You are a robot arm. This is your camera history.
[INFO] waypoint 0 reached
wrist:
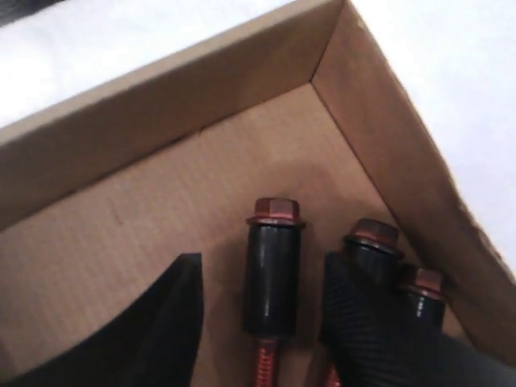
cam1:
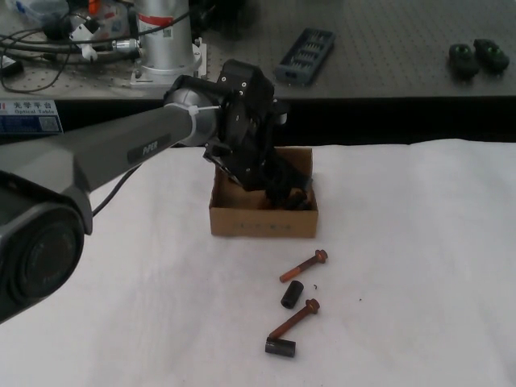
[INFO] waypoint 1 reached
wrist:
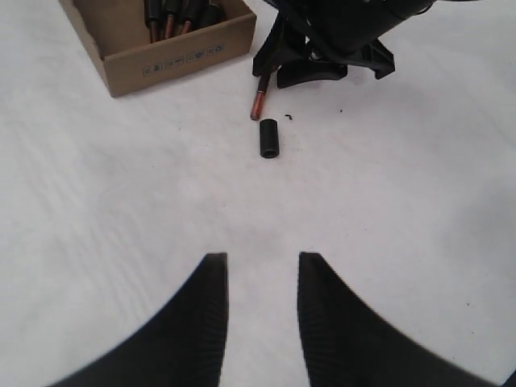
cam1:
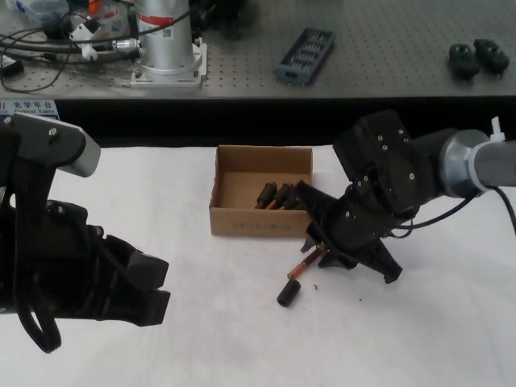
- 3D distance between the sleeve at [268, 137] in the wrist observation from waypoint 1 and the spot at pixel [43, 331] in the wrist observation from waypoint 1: 23 centimeters
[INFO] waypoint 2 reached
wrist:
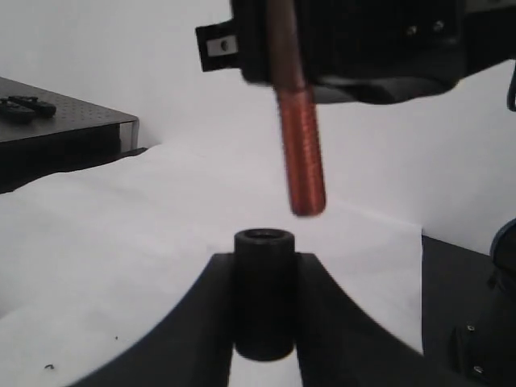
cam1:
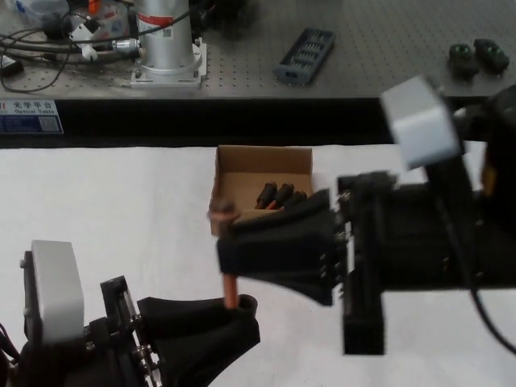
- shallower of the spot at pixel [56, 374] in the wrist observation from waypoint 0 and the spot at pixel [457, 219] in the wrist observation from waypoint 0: the spot at pixel [56, 374] in the wrist observation from waypoint 0
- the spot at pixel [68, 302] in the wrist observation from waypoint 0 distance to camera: 13 centimeters
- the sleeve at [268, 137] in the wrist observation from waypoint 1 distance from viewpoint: 36 centimeters
